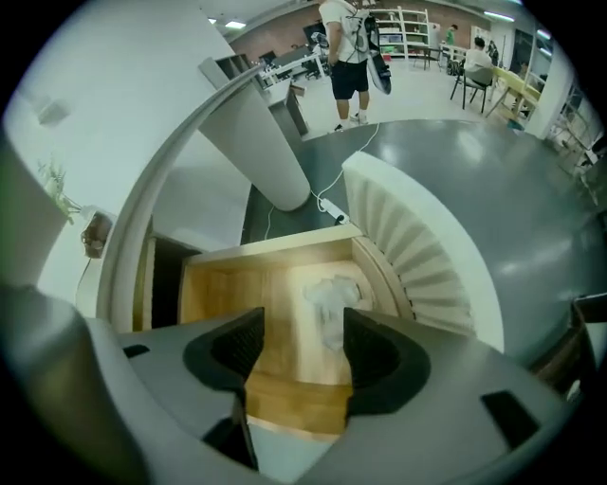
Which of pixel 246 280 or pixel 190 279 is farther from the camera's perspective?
pixel 246 280

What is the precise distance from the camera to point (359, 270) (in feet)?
0.649

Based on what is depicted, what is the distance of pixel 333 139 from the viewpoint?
1.076 meters

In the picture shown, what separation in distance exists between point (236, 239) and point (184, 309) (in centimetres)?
81.0

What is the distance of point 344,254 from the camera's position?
18.2 centimetres

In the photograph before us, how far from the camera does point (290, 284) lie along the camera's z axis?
9.46 inches

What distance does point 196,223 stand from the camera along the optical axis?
2.209 feet

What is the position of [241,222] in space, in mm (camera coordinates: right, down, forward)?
(-448, -138, 1005)

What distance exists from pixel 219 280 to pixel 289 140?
1.413 m

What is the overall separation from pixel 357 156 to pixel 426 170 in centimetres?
105.6

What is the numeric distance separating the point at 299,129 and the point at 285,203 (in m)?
1.370

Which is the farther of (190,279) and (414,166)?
(414,166)

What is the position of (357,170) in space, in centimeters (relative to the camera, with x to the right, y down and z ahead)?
(3.0, -3.9, 7.2)

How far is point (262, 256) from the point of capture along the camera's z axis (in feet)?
0.561

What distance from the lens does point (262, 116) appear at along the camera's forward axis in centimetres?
44.0

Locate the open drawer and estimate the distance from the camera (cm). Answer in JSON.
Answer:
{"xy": [269, 248], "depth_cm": 15.8}

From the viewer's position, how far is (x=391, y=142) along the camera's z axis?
0.850m

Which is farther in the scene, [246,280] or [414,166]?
[414,166]
